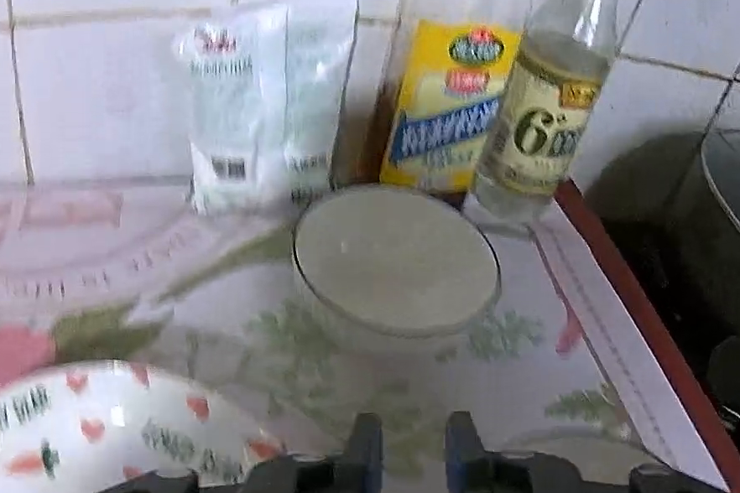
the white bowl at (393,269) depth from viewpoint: 0.38 metres
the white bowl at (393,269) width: 0.12 metres
